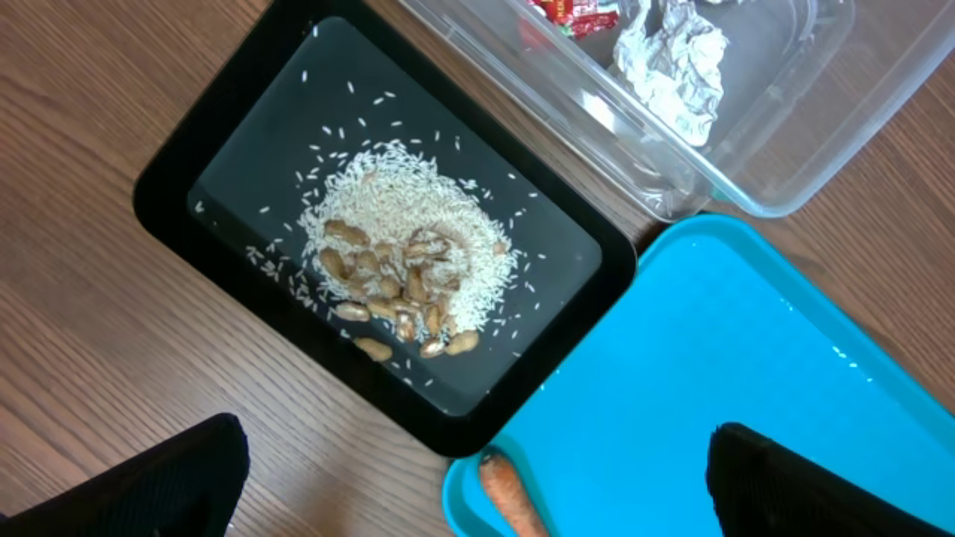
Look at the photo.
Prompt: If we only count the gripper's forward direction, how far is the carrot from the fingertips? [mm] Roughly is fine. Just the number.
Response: 176

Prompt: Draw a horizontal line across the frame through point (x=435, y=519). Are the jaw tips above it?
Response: yes

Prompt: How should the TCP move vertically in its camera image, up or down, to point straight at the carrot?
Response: down

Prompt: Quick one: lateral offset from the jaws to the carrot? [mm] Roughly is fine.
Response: 17 right

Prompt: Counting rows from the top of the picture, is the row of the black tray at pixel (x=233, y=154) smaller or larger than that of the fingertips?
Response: smaller

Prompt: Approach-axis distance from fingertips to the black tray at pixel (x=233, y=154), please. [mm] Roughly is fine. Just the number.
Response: 249

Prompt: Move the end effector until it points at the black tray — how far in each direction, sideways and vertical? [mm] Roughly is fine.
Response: 162 left; 1 up

